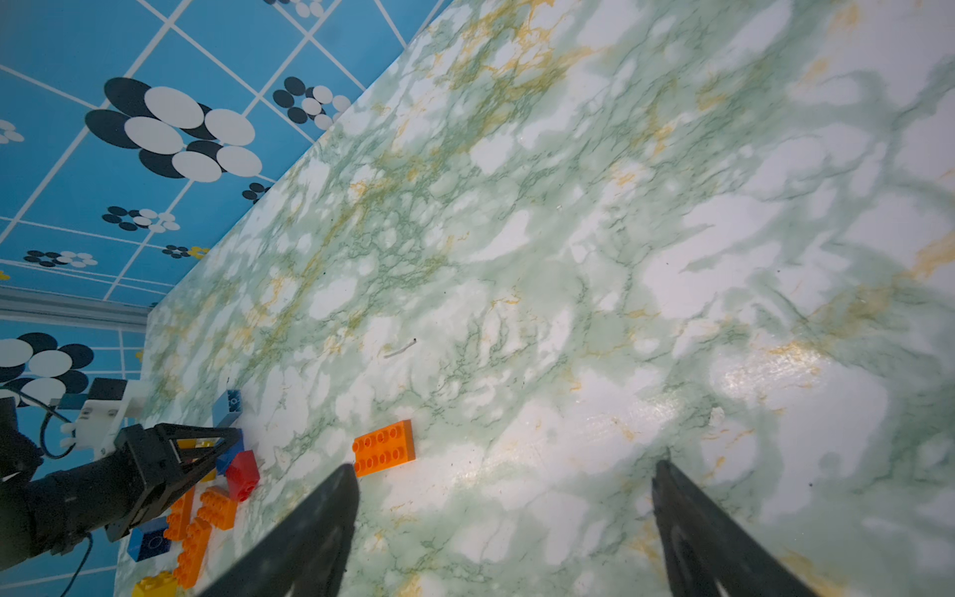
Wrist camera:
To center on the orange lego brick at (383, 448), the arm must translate left.
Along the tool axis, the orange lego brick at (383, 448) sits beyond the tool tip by 14 cm.
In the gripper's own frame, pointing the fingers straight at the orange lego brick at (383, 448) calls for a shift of 10 cm left and 15 cm down.
